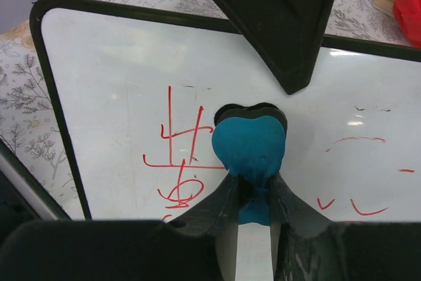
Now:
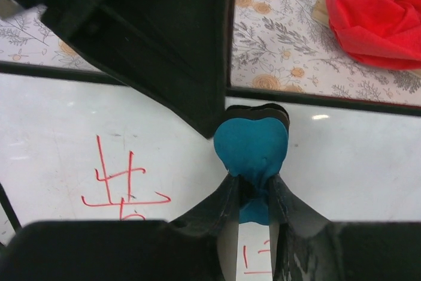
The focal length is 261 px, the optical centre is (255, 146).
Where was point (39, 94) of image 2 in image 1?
[118, 36]
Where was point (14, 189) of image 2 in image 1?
[80, 140]
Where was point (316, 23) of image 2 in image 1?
[377, 10]
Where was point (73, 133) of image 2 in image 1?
[145, 82]
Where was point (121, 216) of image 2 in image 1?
[179, 180]
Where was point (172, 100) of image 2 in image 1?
[261, 43]
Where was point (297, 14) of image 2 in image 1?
[356, 1]
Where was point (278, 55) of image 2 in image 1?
hidden
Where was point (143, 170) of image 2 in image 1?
[210, 129]
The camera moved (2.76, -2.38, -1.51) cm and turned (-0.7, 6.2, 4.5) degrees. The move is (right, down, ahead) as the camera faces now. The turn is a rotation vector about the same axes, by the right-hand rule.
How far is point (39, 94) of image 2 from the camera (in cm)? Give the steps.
In image 1: (118, 36)
Lens distortion: small
Corrected for the turn = (118, 36) rotated by (0.7, -6.2, -4.5) degrees = (70, 38)
Parallax in y = 38 - 94 = -56 px
Pixels from centre = 38 - 146 = -108 px
Depth = (focal length · move down - pixels from centre · move ahead) / parallax = (261 · (-2.38) - (-108) · (-1.51)) / (-56) = (-621.18 - 163.08) / (-56) = -784.26 / (-56) = 14.0 cm
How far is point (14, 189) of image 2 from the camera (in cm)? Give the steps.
In image 1: (80, 140)
Lens distortion: small
Corrected for the turn = (80, 140) rotated by (0.7, -6.2, -4.5) degrees = (36, 152)
Parallax in y = 152 - 189 = -37 px
Pixels from centre = 152 - 146 = 6 px
Depth = (focal length · move down - pixels from centre · move ahead) / parallax = (261 · (-2.38) - 6 · (-1.51)) / (-37) = (-621.18 - (-9.06)) / (-37) = -612.12 / (-37) = 16.5 cm
